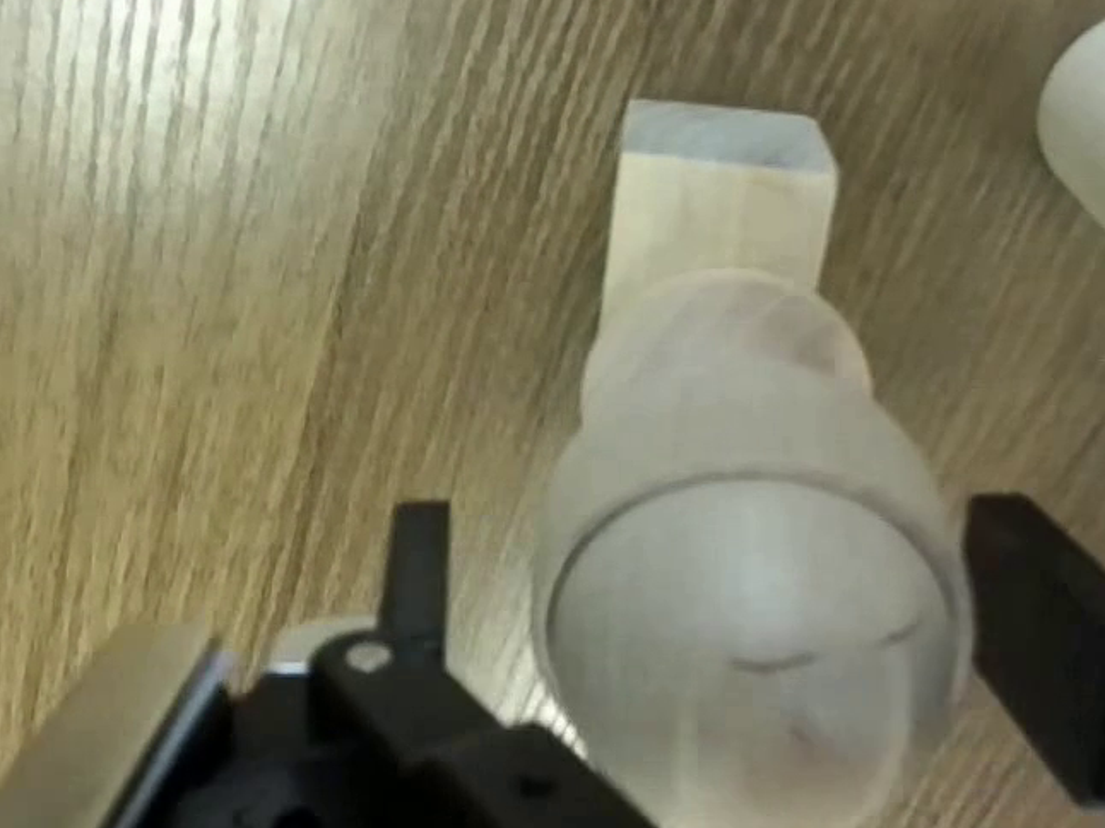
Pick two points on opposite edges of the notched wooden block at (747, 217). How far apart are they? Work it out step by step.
True size ≈ 3.0 cm
Opposite edges: (613, 204), (829, 225)
Size in pixels = √((829 - 613)² + (225 - 204)²) = 217 px
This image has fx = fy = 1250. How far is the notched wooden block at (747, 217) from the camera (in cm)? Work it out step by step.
Distance = focal length × true size / size in pixels = 1250 × 3.0 / 217 = 17.3 cm
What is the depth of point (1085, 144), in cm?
16.7
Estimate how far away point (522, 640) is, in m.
0.249
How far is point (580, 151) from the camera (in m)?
0.199
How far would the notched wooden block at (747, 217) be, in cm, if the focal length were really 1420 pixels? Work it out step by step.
Distance = focal length × true size / size in pixels = 1420 × 3.0 / 217 = 19.6 cm
